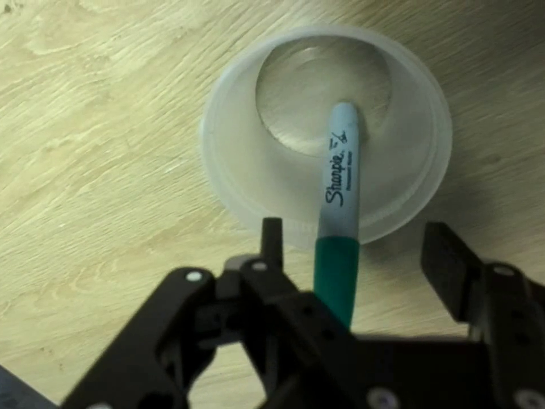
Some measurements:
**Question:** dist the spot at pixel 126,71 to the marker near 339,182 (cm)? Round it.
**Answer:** 15

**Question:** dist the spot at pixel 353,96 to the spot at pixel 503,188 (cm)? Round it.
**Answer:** 11

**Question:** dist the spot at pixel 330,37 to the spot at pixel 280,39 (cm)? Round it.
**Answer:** 3

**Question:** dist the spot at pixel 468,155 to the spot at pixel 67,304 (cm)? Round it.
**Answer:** 35

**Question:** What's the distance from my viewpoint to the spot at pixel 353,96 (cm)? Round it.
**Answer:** 25

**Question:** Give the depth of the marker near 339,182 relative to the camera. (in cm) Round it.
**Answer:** 20

